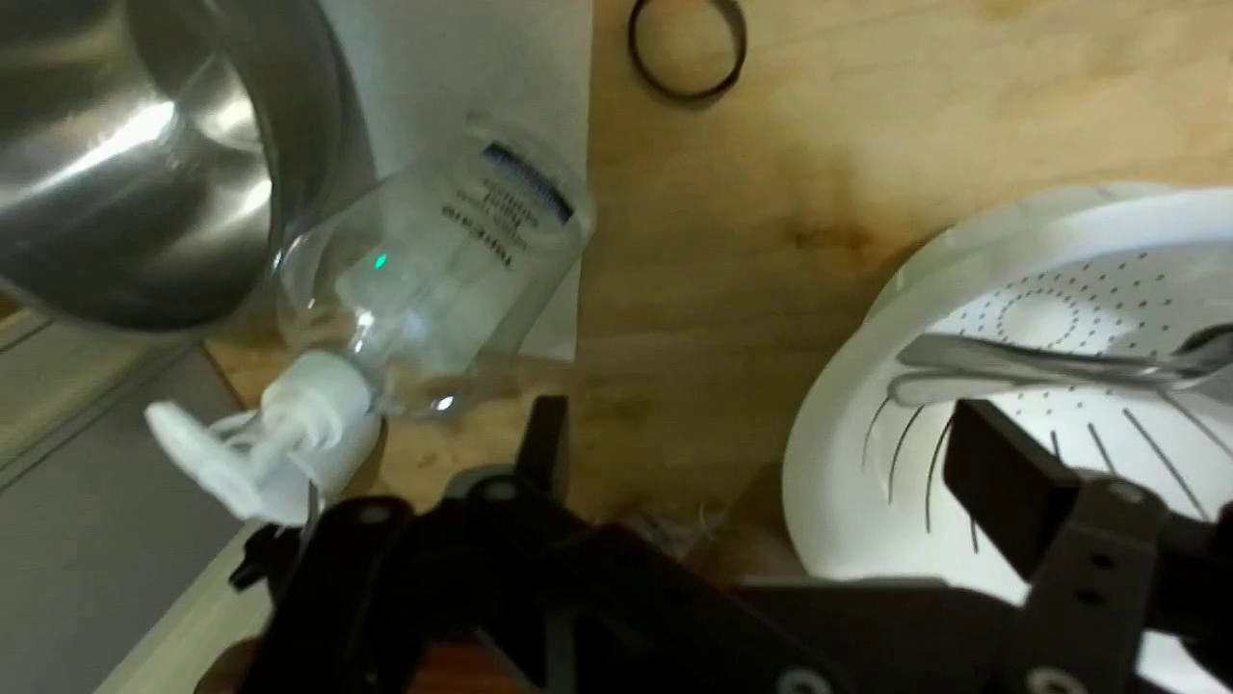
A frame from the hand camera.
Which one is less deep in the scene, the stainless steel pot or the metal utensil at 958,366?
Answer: The metal utensil.
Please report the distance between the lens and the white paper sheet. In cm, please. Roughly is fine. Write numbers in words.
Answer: Forty-one centimetres.
